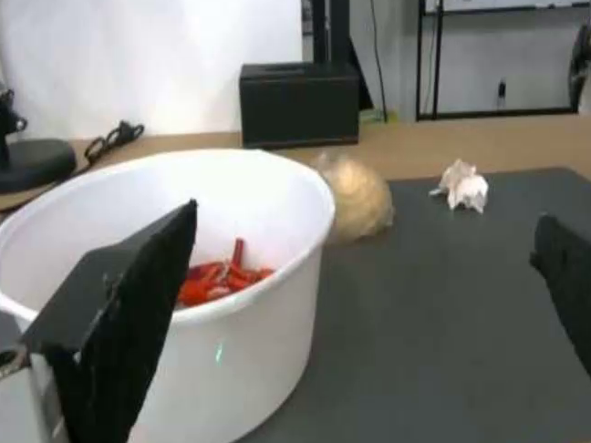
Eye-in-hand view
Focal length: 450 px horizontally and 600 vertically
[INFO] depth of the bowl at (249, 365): 26.3cm.
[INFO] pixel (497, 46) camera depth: 307.6cm.
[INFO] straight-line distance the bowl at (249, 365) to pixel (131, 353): 17.4cm.
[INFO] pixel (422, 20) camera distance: 292.3cm.
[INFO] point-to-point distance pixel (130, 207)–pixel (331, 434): 23.9cm.
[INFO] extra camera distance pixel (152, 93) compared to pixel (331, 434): 57.4cm.
